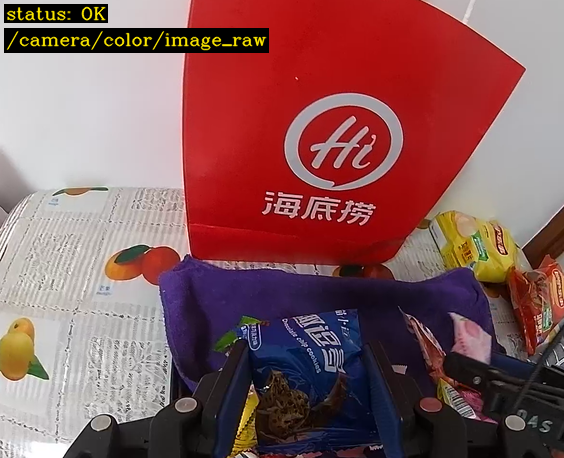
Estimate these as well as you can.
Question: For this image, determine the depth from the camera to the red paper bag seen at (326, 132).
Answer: approx. 19.1 cm

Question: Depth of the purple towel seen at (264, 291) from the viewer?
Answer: approx. 25.4 cm

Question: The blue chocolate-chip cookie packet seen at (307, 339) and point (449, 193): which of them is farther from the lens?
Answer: point (449, 193)

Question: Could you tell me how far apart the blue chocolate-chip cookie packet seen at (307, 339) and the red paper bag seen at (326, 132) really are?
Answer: approx. 13.8 cm

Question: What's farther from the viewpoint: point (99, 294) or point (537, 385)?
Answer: point (99, 294)

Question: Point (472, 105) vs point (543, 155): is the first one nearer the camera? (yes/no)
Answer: yes

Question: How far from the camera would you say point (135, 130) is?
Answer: approx. 29.7 cm

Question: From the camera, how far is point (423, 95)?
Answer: approx. 16.7 cm

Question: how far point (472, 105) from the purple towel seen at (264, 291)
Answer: approx. 22.8 cm

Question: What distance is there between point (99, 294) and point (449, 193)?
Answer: approx. 47.4 cm

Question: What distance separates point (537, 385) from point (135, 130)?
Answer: approx. 41.3 cm

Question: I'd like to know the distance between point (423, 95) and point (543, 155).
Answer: approx. 36.7 cm

